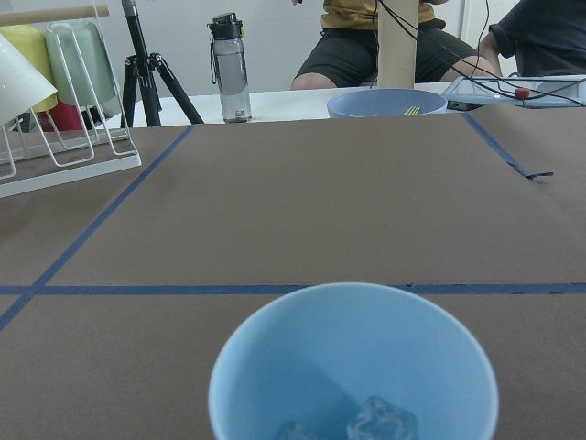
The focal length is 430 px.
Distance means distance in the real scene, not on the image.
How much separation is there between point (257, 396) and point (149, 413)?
10.0cm

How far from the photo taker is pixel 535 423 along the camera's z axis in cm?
19.3

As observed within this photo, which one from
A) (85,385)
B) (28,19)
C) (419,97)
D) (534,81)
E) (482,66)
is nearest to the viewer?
(85,385)

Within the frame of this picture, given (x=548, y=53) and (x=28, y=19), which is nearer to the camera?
(x=28, y=19)

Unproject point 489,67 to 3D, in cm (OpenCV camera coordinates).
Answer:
(57.8, -45.7, 125.5)

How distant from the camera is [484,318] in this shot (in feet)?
0.830

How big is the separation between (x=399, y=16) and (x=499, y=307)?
1.007 metres

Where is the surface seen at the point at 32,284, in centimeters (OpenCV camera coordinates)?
(-19.4, 4.6, 31.6)

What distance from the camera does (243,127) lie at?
621 millimetres

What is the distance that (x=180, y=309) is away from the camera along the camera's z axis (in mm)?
280

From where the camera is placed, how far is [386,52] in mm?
1122

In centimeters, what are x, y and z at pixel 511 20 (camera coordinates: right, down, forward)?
(81.1, -75.1, 157.8)

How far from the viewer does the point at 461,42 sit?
134.8 cm

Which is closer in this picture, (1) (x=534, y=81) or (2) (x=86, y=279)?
(2) (x=86, y=279)

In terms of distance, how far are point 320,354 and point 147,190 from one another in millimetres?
349

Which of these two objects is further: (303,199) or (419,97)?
(419,97)

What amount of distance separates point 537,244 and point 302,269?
0.176 meters

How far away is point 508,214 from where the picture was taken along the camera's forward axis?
0.356 m

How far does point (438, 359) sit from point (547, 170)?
36.2cm

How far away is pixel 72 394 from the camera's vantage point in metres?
0.226

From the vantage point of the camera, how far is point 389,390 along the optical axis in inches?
6.25

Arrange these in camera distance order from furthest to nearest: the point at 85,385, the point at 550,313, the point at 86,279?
the point at 86,279 → the point at 550,313 → the point at 85,385

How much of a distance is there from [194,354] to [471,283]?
18.2 centimetres
